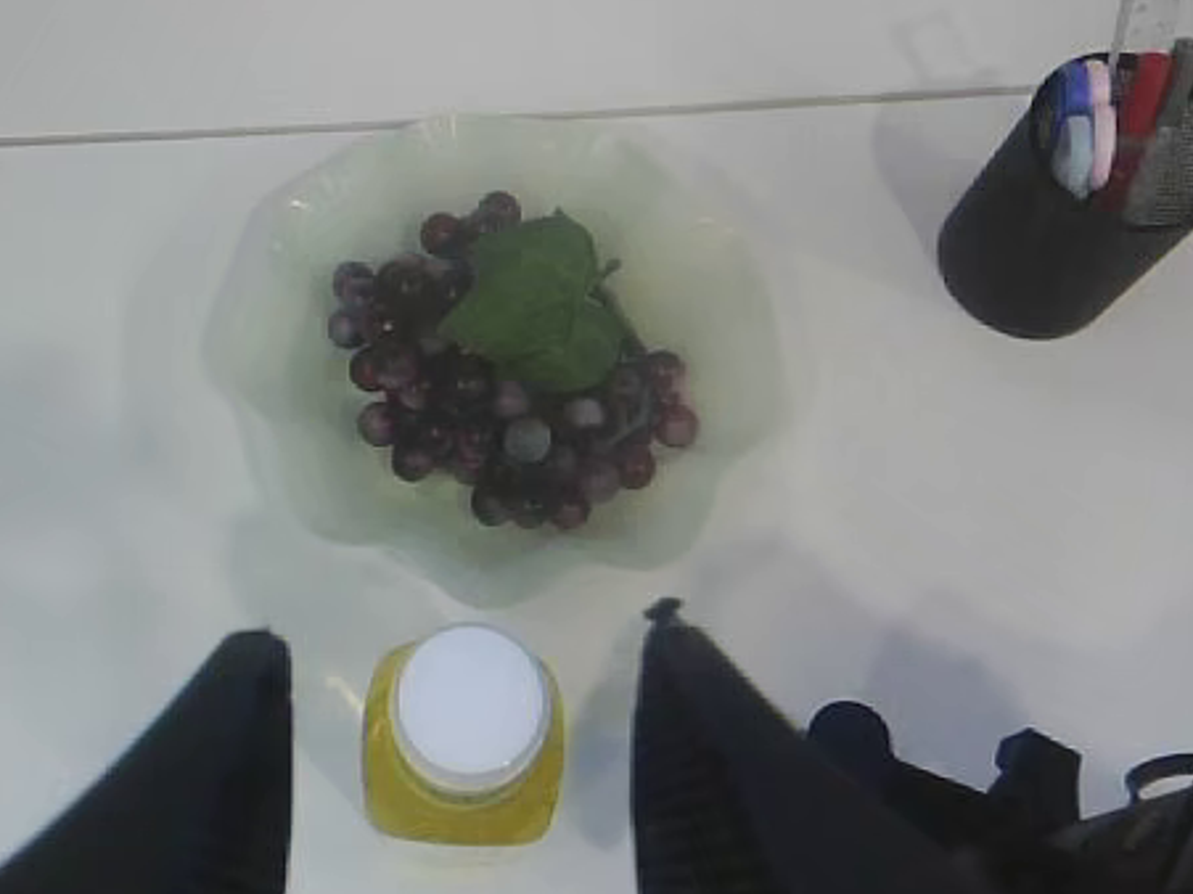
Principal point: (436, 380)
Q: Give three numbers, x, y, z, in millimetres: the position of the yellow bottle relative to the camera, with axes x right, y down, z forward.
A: [7, 93, 321]
